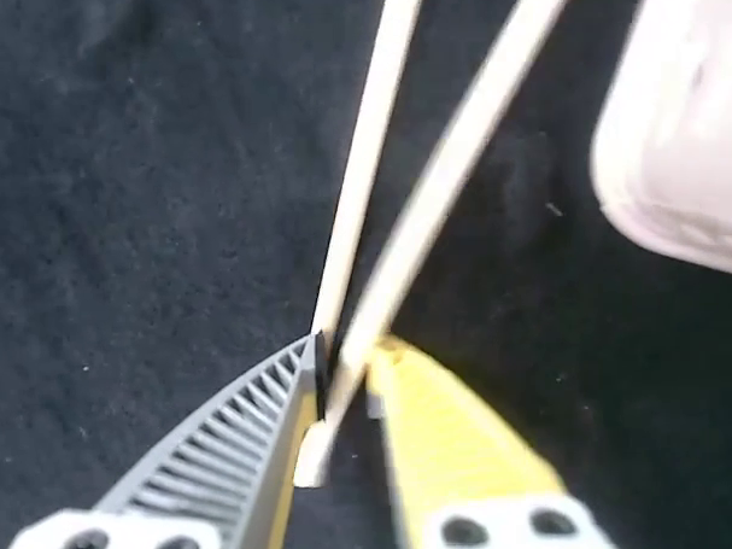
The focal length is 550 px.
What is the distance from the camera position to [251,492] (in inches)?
3.33

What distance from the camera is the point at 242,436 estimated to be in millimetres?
96

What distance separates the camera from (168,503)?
81 millimetres

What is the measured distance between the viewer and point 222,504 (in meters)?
0.082

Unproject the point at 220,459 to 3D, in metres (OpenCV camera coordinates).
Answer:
(-0.024, 0.030, 0.091)

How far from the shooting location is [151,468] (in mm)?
87

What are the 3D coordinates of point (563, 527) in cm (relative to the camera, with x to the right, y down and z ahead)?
(2.7, 3.5, 7.7)

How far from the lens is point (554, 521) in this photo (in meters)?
0.078

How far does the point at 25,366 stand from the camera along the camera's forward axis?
153 millimetres

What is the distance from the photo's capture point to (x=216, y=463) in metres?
0.089

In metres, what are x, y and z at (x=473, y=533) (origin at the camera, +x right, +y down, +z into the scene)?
(0.015, 0.036, 0.077)

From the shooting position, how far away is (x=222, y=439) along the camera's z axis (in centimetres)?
9.5
